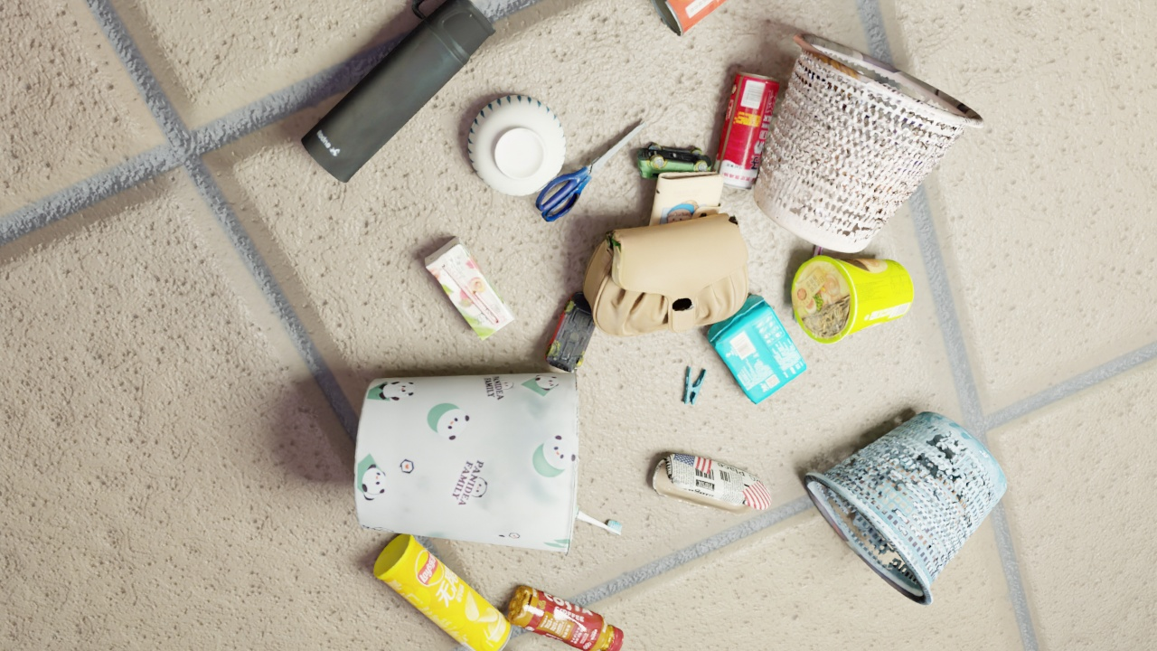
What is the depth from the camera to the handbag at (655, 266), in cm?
101.5
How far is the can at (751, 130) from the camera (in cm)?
100.1
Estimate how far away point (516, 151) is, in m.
0.934
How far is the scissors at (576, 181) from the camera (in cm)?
101.2
